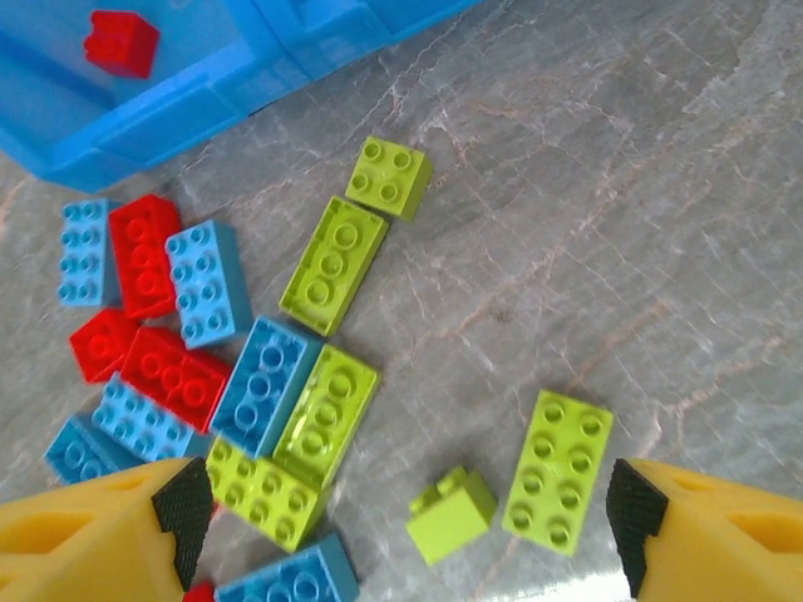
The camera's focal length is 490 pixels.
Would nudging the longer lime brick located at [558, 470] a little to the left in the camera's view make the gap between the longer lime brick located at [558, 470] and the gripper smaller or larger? Smaller.
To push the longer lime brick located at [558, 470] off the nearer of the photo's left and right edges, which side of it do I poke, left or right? Left.
